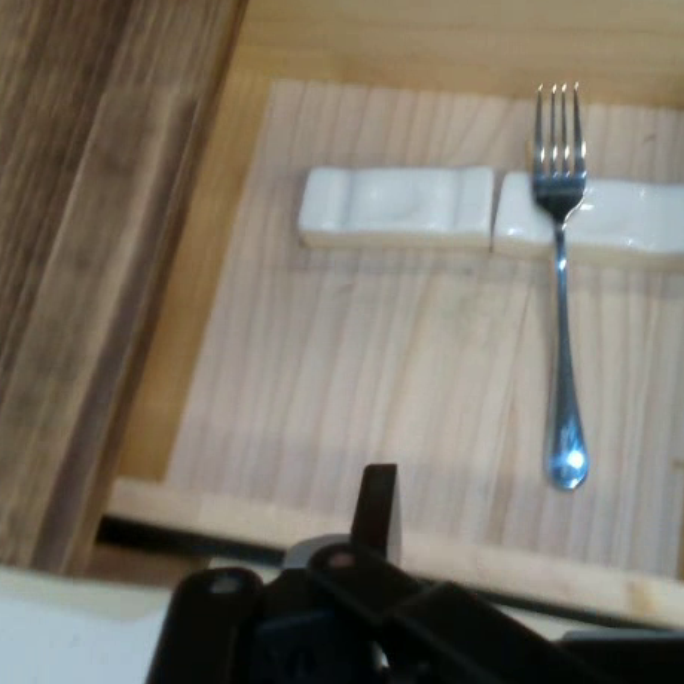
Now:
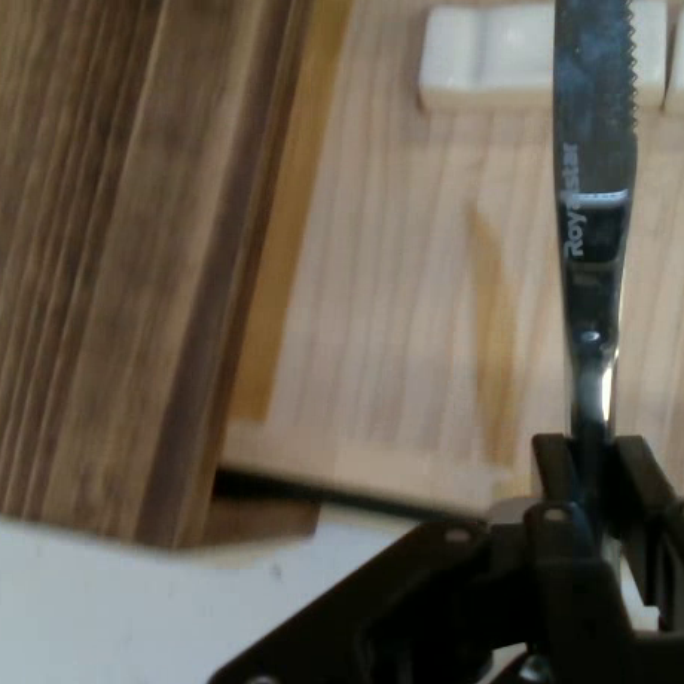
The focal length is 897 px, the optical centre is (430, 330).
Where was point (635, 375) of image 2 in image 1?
[467, 458]
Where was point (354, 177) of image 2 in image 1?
[247, 298]
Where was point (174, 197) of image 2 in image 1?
[81, 304]
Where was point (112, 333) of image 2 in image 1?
[22, 411]
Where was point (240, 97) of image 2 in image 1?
[138, 230]
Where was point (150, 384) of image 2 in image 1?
[49, 451]
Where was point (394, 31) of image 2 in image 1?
[286, 185]
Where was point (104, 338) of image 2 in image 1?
[15, 414]
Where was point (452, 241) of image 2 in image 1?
[324, 350]
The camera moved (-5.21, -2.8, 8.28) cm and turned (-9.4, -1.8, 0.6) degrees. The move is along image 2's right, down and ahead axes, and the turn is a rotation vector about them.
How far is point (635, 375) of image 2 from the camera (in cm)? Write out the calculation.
In image 1: (467, 458)
Lens distortion: small
With the camera's turn undone = (467, 458) rotated by (9.4, 1.8, -0.6) degrees = (495, 310)
Shift in x = 495 - 635 = -140 px
Pixels from centre = 495 - 430 = 65 px
Depth = (focal length * move right - pixels from centre * move ahead) / shift = (897 * (-5.21) - 65 * 8.28) / (-140) = (-4673.37 - 538.2) / (-140) = -5211.57 / (-140) = 37.2 cm
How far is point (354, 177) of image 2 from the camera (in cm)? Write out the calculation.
In image 1: (247, 298)
Lens distortion: small
With the camera's turn undone = (247, 298) rotated by (9.4, 1.8, -0.6) degrees = (272, 151)
Shift in x = 272 - 354 = -82 px
Pixels from centre = 272 - 430 = -158 px
Depth = (focal length * move right - pixels from centre * move ahead) / shift = (897 * (-5.21) - (-158) * 8.28) / (-82) = (-4673.37 - (-1308.24)) / (-82) = -3365.13 / (-82) = 41.0 cm
